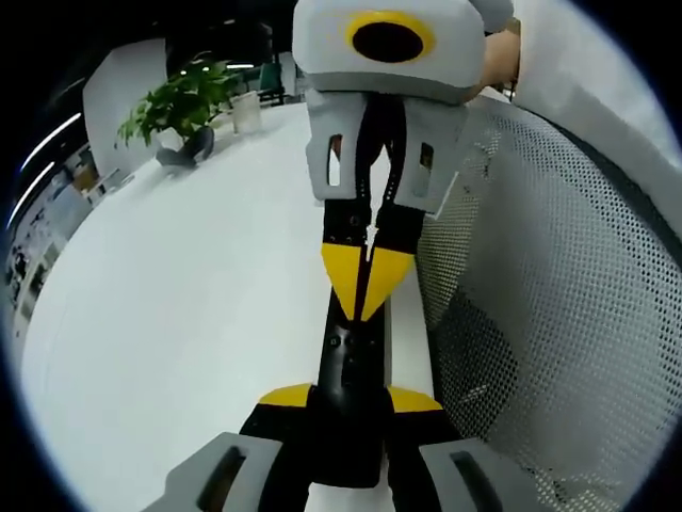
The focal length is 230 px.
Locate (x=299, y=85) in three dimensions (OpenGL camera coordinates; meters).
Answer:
(-1.273, 4.519, -3.920)

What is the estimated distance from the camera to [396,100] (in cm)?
8.8

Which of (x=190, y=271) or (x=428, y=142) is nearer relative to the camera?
(x=428, y=142)

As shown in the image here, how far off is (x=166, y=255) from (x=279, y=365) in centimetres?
21.6

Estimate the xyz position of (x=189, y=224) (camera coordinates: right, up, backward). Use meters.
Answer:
(-0.230, 0.069, -0.251)

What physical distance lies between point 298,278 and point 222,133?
86.4cm

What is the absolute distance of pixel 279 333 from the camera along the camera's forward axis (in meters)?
0.156

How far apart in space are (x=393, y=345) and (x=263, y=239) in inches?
6.54

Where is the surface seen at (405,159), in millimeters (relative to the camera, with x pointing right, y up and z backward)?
(25, 55, -96)

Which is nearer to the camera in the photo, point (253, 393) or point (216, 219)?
point (253, 393)

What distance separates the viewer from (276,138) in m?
0.498

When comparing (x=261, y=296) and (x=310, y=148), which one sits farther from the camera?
(x=261, y=296)

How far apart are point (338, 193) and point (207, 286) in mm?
159

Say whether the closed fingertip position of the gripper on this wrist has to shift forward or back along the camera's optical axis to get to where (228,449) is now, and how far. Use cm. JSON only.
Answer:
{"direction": "back", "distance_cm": 7.5}

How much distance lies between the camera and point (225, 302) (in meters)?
0.172

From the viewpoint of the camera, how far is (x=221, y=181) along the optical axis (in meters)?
0.332

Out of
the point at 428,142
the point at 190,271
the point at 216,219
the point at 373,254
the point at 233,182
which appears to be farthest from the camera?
the point at 233,182

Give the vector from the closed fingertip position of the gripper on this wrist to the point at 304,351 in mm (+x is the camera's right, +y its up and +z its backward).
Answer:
(-31, -3, -23)

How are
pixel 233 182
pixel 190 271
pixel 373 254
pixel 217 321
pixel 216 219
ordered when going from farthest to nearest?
1. pixel 233 182
2. pixel 216 219
3. pixel 190 271
4. pixel 217 321
5. pixel 373 254

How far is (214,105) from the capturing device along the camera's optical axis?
404 mm

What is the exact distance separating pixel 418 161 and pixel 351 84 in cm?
4.9

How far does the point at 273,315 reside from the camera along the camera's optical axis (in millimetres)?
165

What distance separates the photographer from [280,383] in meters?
0.131

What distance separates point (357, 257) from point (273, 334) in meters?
0.088

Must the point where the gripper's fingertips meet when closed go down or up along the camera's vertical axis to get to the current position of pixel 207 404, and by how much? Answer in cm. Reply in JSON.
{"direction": "down", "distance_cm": 4.2}

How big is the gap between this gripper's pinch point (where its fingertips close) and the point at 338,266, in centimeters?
5.5

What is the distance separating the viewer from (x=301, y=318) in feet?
0.539
